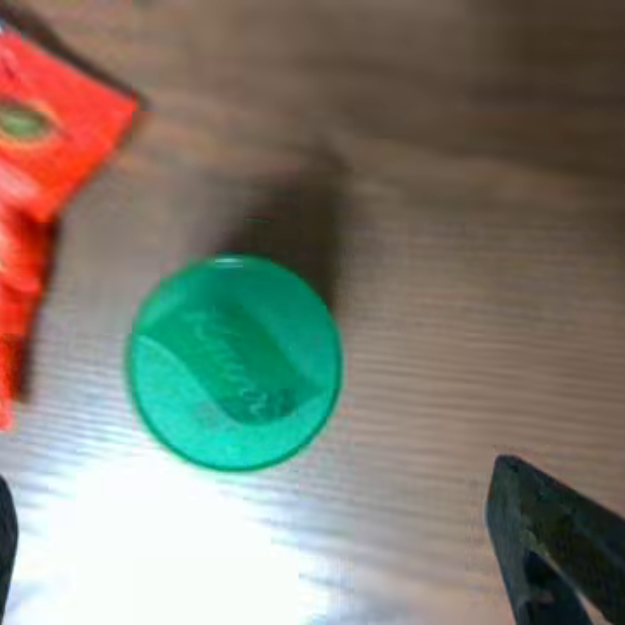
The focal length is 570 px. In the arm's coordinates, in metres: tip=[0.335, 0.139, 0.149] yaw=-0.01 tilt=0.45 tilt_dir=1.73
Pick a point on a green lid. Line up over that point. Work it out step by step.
Green lid: pixel (233, 348)
Spot straight below the gripper: (257, 434)
Offset right in the image ≈ -0.006 m
Offset up in the image ≈ 0.026 m
Image right, in the arm's axes = (cos(yaw), sin(yaw)) = (cos(-0.01), sin(-0.01)) = (1.000, -0.010)
Image up, in the arm's axes = (-sin(yaw), cos(yaw)) = (0.010, 1.000)
Move = offset right × image right + offset up × image up = -0.006 × (1.000, -0.010) + 0.026 × (0.010, 1.000) = (-0.006, 0.026) m
New position = tip + move = (0.335, 0.139) + (-0.006, 0.026) = (0.329, 0.165) m
Length of the move = √((-0.006)² + 0.026²) = 0.027 m
Lined up to begin with (within 0.02 m)? 0.027 ≥ 0.02, so no
